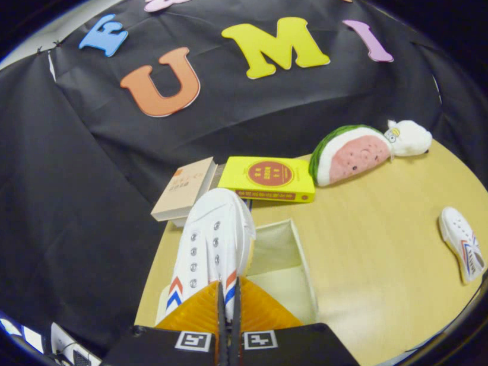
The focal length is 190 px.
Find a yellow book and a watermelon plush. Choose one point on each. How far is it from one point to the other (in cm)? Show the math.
Yellow book: pixel (268, 178), depth ≈ 51.5 cm
Watermelon plush: pixel (355, 152), depth ≈ 43.2 cm
Offset in the image plane ≈ 25.9 cm
Depth offset = 51.5 - 43.2 = 8.3 cm
Distance = √(offset in the image plane² + depth offset²) = √(25.9² + 8.3²) = 27.2 cm
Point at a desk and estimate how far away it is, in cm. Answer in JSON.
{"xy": [378, 267], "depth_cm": 27.8}
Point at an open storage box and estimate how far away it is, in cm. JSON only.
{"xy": [287, 261], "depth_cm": 33.5}
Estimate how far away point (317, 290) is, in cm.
31.3
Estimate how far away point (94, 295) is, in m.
0.592
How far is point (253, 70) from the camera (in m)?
0.544
